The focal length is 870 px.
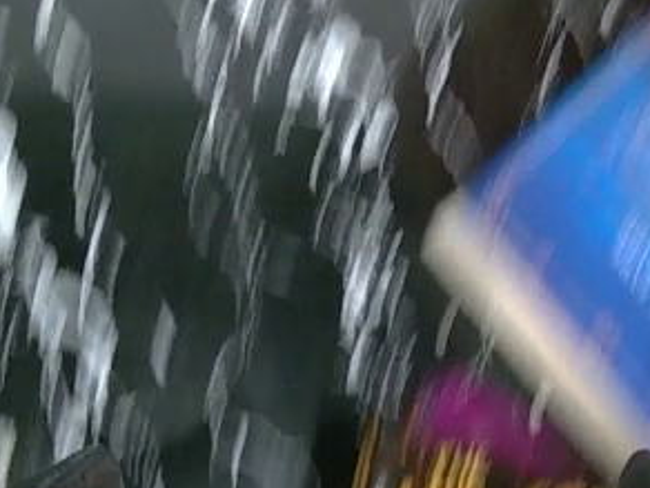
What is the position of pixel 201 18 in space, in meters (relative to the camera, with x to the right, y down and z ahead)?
(-0.040, -0.072, 0.298)

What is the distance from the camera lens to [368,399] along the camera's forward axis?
292 millimetres

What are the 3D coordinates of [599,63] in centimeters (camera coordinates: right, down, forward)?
(11.1, -7.2, 35.4)

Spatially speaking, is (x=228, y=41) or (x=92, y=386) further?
(x=228, y=41)

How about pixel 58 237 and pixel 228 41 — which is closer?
pixel 58 237

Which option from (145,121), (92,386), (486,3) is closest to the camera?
(92,386)

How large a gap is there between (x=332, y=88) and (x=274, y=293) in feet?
0.247

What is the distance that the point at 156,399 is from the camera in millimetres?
268

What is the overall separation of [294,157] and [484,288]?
0.264ft

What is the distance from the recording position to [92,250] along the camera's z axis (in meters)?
0.270

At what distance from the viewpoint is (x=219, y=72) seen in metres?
0.296

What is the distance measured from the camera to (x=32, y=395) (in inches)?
10.07

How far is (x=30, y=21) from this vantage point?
278mm

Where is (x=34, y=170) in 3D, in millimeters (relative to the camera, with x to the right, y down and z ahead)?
(-86, -21, 269)

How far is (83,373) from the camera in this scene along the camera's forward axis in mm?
262

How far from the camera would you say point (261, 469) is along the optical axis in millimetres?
275

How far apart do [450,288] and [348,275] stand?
4.0 cm

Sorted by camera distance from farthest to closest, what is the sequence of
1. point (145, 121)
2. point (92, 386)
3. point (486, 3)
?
point (486, 3), point (145, 121), point (92, 386)

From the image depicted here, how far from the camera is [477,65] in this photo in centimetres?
33.3

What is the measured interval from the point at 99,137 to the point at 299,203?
0.066 meters

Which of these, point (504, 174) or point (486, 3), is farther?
point (486, 3)

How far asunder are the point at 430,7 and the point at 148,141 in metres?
0.119

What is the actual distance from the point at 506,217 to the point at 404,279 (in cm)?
4.1
